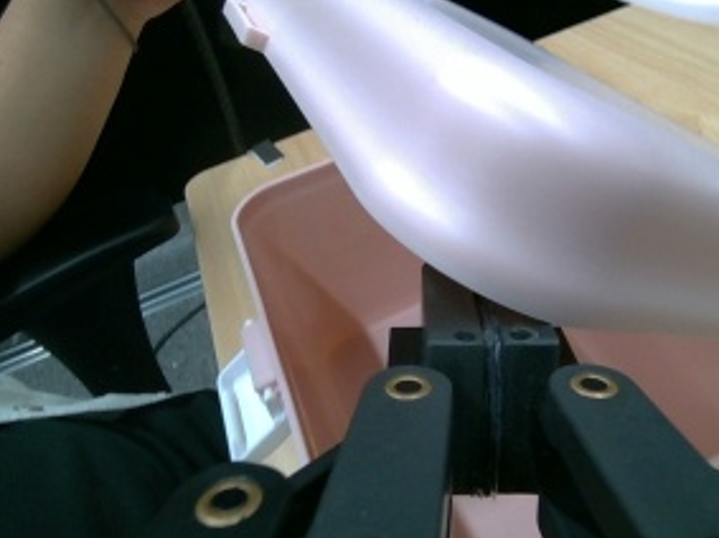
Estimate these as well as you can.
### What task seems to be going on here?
Opening or closing a storage bin's lid

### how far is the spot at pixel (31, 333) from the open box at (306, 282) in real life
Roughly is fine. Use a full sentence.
The straight-line distance between the open box at (306, 282) and the spot at pixel (31, 333) is 26cm.

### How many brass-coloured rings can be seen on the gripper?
There are three brass-coloured rings.

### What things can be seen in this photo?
Pink bin, shiny pale lid, black gripper, wooden table, person's arm, black chair

